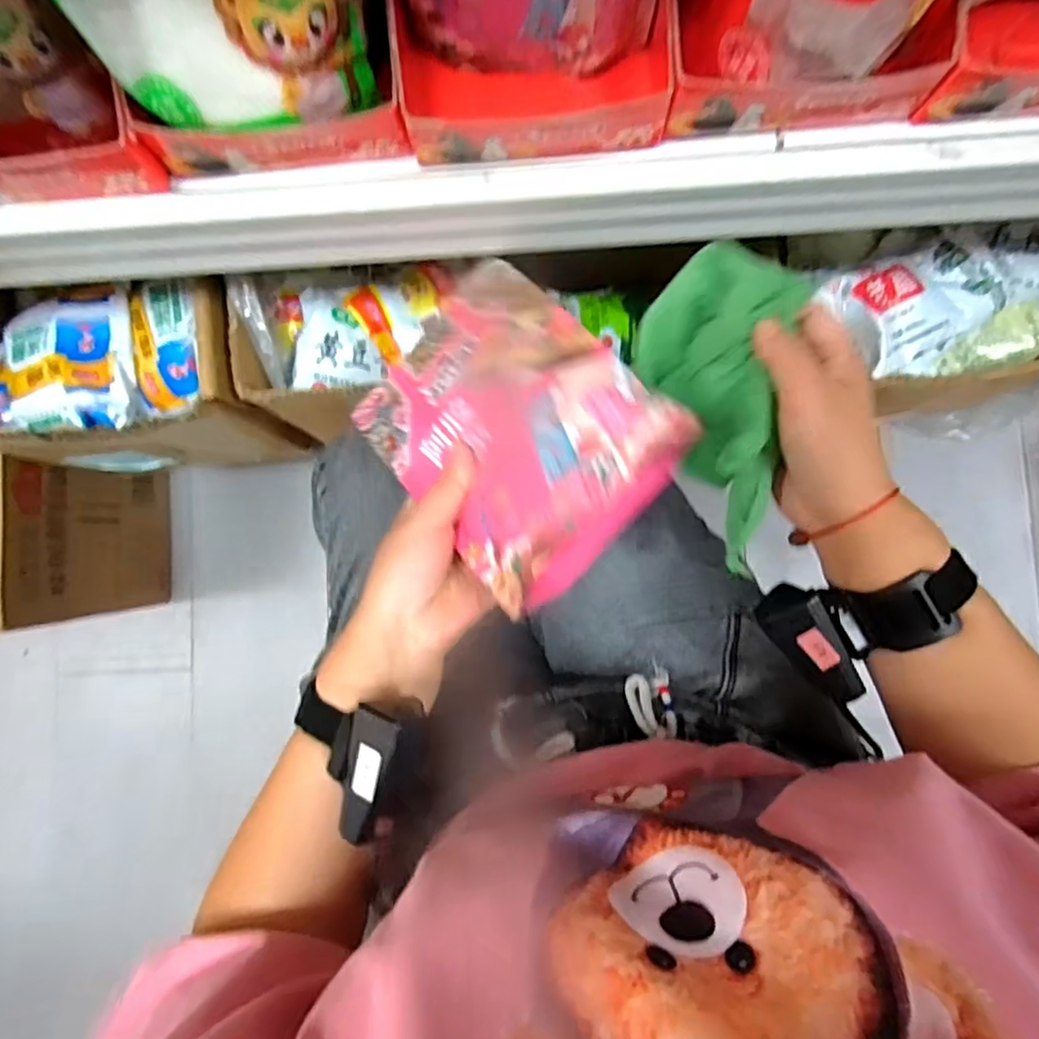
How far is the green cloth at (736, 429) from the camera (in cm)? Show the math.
Opposite edges: (796, 270), (734, 572)
Physical span ≈ 17.8 cm
Span in pixels = √((796 − 734)² + (572 − 270)²) = 308 px
Focal length ≈ 630 px
Distance = focal length × physical span / span in pixels = 630 × 17.8 / 308 = 36.4 cm
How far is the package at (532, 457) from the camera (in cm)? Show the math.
Opposite edges: (402, 357), (617, 537)
Physical span ≈ 16.9 cm
Span in pixels = √((617 − 402)² + (537 − 357)²) = 280 px
Distance = focal length × physical span / span in pixels = 630 × 16.9 / 280 = 38.0 cm
